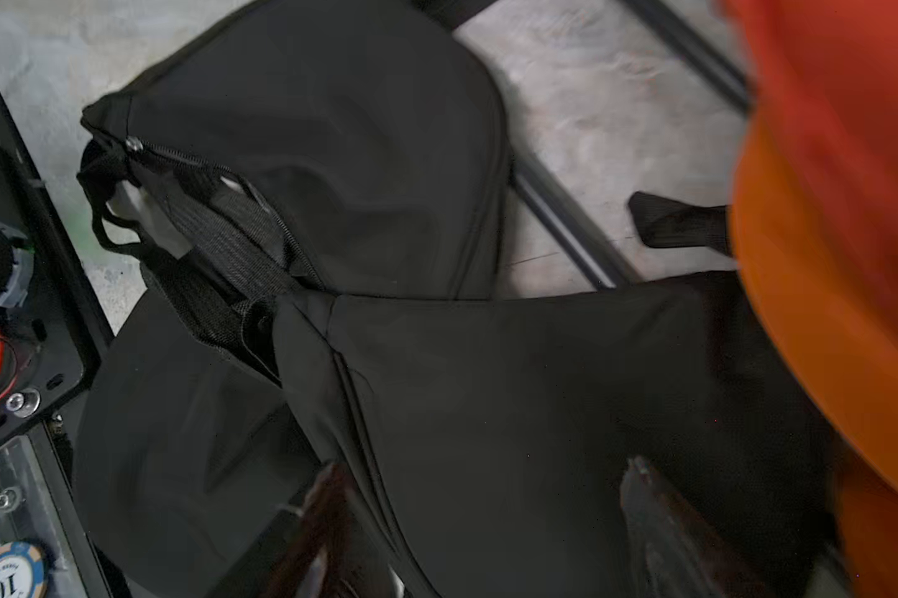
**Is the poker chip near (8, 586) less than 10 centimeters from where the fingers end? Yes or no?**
No

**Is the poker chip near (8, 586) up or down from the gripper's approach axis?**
It's down.

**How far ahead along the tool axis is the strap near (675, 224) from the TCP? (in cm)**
Still 18.7 centimeters.

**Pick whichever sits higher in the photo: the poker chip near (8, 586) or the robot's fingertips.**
The robot's fingertips are higher in the photo.

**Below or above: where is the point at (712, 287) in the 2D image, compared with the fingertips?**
The point at (712, 287) appears above the fingertips in the 2D image.

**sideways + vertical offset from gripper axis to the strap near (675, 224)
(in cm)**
It's 12.7 centimeters to the right and 2.3 centimeters down.

